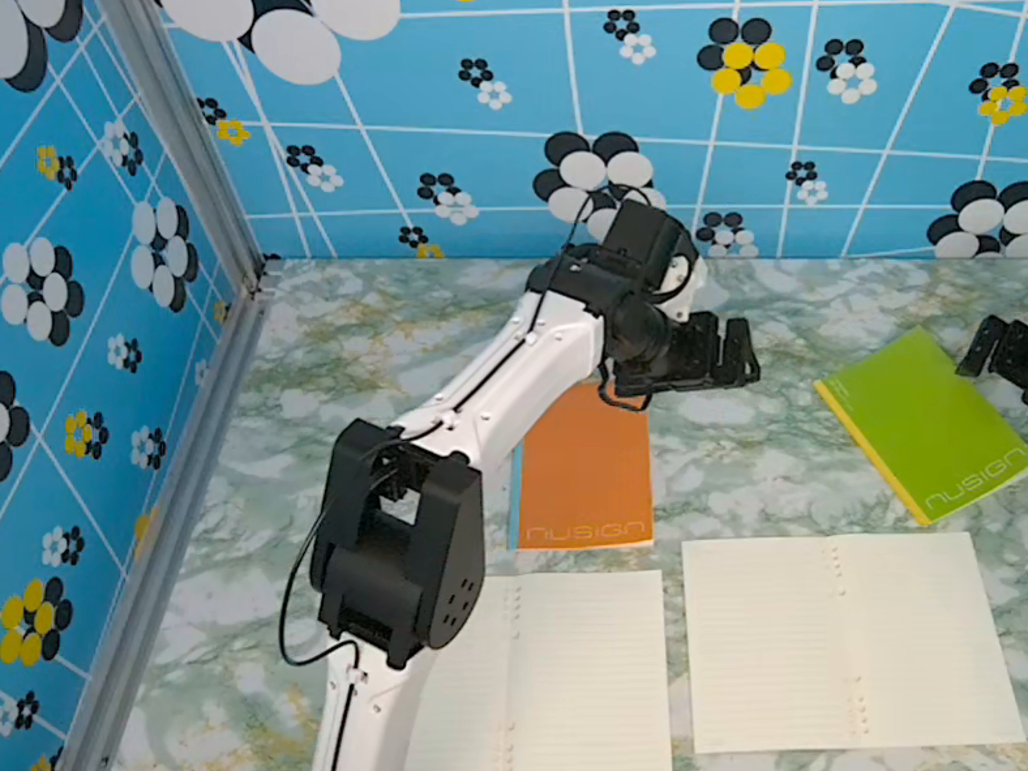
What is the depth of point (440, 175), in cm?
116.8
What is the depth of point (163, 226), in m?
1.075
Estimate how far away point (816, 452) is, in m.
1.057
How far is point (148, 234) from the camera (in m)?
1.058
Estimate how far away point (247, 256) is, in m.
1.233
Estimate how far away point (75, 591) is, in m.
0.917
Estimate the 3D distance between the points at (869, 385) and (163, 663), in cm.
78.5
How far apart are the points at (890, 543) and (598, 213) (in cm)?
53.6
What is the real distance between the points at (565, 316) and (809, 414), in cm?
47.7
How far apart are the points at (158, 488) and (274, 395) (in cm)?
16.0
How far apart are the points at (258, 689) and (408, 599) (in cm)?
41.8
